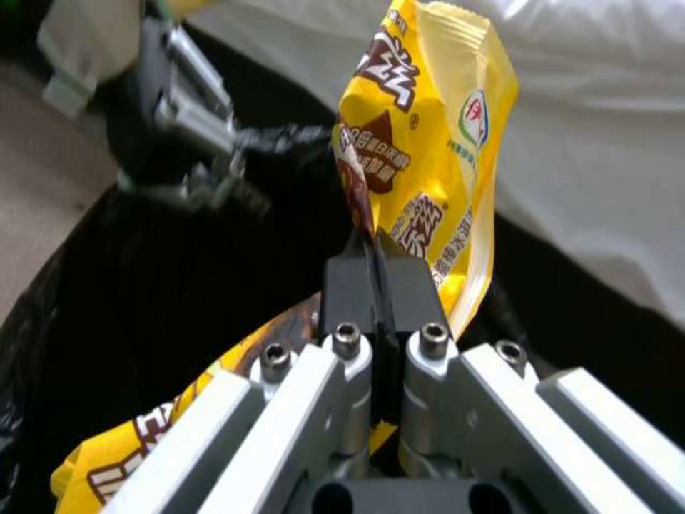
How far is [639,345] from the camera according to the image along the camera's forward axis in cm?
46.7

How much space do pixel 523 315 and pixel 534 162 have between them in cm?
18.0

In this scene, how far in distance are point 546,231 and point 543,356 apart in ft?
0.533

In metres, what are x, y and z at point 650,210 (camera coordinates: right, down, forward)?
(0.356, -0.040, 0.396)

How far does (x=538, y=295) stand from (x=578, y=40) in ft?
0.815

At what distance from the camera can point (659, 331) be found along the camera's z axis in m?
0.450

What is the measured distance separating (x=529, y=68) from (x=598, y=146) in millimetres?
108

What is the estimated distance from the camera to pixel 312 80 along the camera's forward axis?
1.501ft

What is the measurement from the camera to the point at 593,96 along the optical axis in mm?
371

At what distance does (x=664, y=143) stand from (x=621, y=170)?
0.042m

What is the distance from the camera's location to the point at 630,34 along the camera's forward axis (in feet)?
1.094

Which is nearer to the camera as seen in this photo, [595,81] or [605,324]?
[595,81]

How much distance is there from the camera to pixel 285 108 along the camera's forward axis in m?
0.505

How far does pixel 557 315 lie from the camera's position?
19.07 inches

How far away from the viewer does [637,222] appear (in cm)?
40.2

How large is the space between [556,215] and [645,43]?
149 mm

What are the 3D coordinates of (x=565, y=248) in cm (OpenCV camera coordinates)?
(28.2, -0.9, 43.6)

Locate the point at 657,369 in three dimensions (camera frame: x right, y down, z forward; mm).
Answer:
(434, 116, 472)

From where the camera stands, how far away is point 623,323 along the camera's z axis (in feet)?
1.514

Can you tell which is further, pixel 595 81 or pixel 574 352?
pixel 574 352
